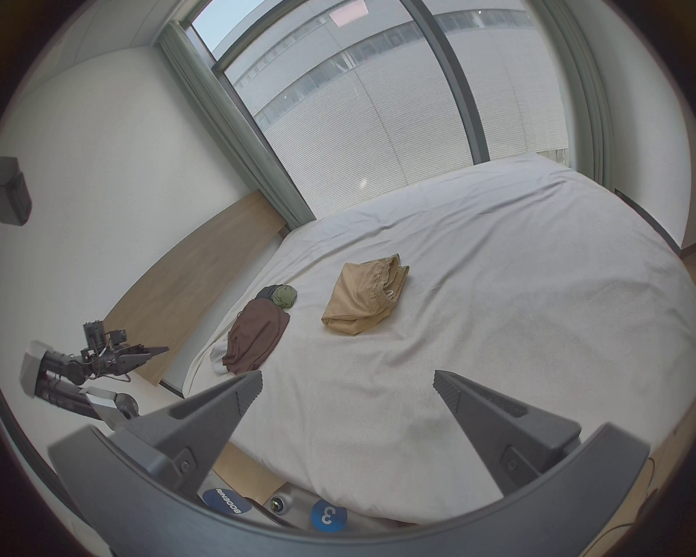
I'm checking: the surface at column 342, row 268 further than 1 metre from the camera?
No

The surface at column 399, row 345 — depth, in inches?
15.5 inches from the camera.

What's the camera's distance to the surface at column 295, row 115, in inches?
The camera is 43.0 inches from the surface at column 295, row 115.

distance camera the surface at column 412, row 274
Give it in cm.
53.0 centimetres from the camera.

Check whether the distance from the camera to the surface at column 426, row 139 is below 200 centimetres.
Yes

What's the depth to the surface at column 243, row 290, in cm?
118.8 centimetres or so.

